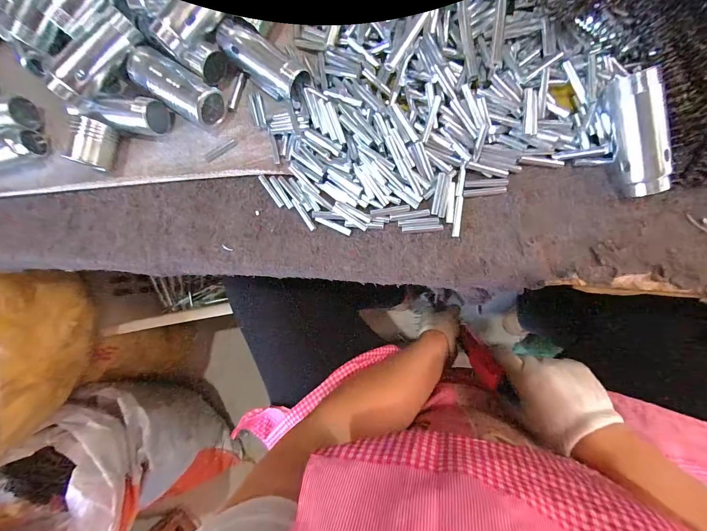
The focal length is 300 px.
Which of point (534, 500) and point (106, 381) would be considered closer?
point (534, 500)

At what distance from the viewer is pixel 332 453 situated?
20.6 cm

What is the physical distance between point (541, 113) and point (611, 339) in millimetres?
648

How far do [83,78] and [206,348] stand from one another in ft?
2.573

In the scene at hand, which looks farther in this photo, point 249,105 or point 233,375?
point 233,375

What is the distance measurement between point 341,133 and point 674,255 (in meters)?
0.228

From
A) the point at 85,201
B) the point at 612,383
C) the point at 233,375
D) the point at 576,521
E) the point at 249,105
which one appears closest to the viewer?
the point at 576,521

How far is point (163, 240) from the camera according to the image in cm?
24.4

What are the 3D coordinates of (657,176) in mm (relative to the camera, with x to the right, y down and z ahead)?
(178, -52, 179)

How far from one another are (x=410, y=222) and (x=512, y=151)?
8.0 cm

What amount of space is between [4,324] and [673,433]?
0.841 meters

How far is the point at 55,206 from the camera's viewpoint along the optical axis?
269 millimetres

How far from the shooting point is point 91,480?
0.518 m

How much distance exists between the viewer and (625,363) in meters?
0.611

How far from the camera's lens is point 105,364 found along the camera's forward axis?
0.624 metres

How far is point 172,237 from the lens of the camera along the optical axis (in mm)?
242

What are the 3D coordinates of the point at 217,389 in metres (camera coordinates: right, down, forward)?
(-0.402, 0.367, 0.904)

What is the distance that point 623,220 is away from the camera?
19.9cm

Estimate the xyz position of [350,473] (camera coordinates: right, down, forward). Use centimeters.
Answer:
(-0.2, 12.9, 18.9)

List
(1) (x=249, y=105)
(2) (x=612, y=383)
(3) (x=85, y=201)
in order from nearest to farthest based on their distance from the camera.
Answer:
(1) (x=249, y=105) → (3) (x=85, y=201) → (2) (x=612, y=383)

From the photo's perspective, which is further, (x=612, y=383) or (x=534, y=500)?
(x=612, y=383)

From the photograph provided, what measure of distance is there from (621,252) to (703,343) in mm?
551

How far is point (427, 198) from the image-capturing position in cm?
21.2
